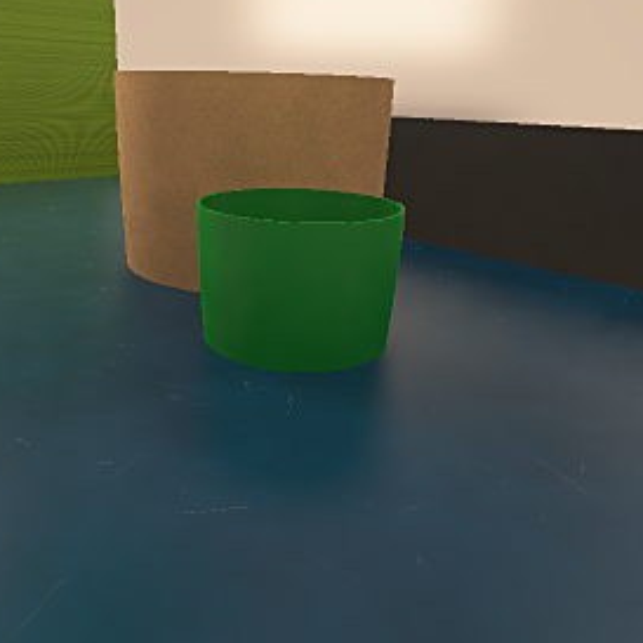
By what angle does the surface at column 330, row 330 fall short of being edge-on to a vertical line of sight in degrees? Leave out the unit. 4
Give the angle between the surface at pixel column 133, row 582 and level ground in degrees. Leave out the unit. 0
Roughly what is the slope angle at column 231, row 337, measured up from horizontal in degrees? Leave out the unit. 86
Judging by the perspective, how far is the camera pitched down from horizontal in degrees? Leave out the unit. 20
